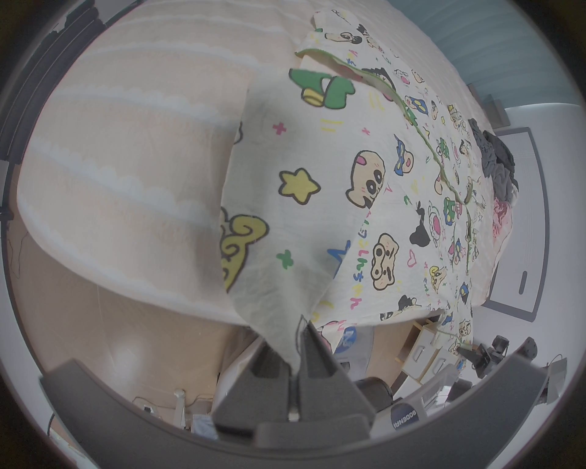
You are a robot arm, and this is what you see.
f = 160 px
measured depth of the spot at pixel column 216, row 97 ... 3.9 in
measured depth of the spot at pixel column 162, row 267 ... 4.0 in
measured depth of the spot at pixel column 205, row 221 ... 4.2 in
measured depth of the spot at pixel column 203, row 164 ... 4.0 in
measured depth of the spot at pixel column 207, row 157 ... 4.0 in
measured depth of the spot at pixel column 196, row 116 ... 3.8 in
